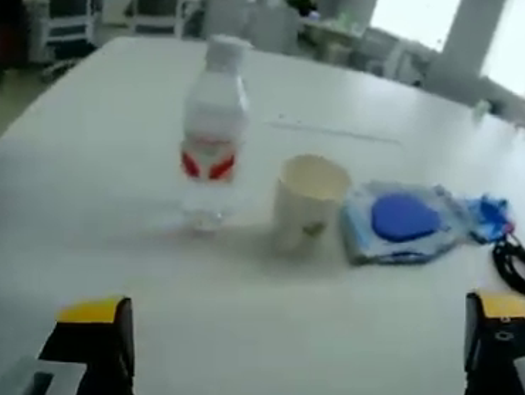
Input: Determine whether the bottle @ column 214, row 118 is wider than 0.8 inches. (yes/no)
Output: yes
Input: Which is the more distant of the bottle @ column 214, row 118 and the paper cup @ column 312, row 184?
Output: the paper cup
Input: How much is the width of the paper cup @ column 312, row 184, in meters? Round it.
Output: 0.05 meters
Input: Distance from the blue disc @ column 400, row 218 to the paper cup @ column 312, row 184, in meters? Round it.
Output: 0.17 meters
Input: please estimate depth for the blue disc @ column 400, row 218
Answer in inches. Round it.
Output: 14 inches
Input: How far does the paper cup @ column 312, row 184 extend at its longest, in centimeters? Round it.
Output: 9 centimeters
